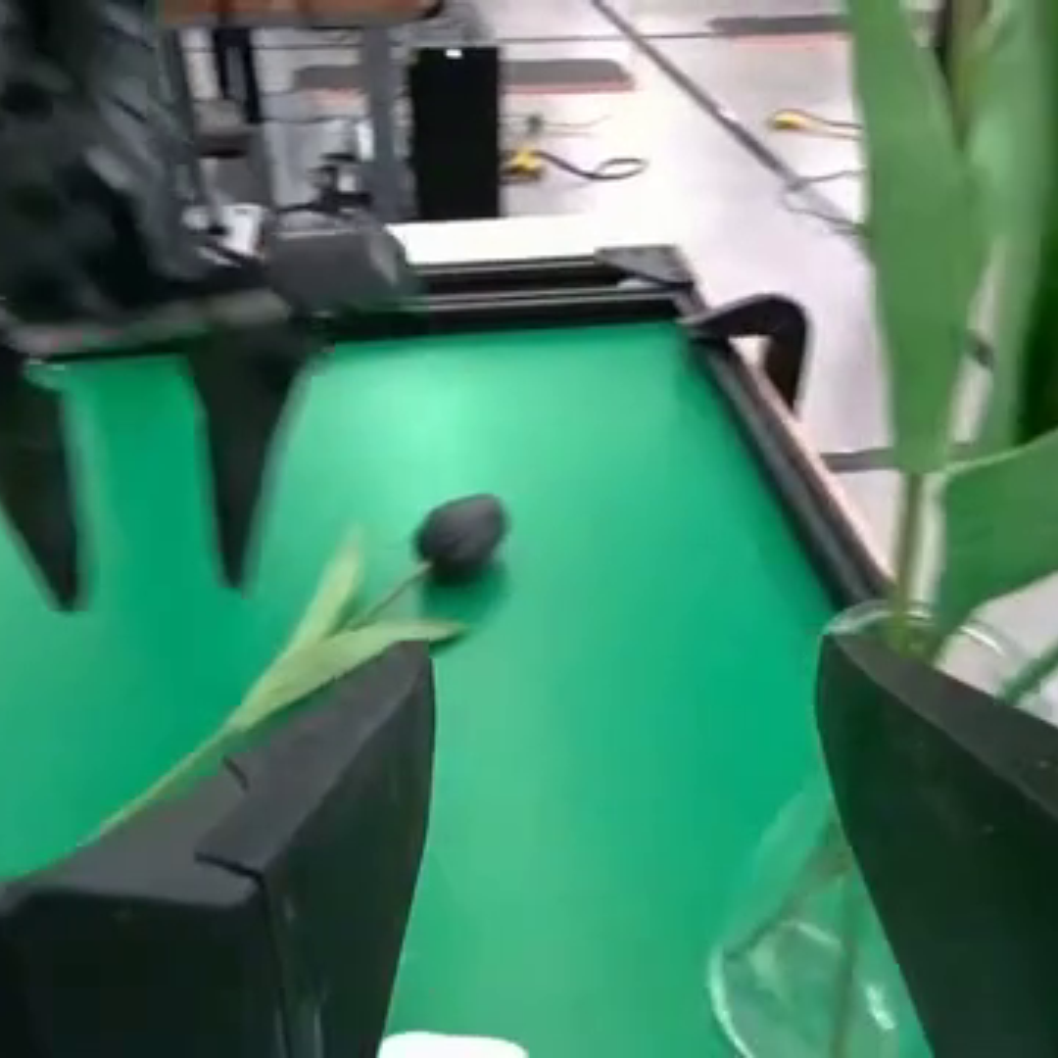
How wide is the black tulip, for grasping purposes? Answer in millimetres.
~44 mm
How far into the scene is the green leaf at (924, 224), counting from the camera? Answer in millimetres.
~187 mm
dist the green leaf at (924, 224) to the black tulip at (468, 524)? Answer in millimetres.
~266 mm
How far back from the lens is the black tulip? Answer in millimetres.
~426 mm
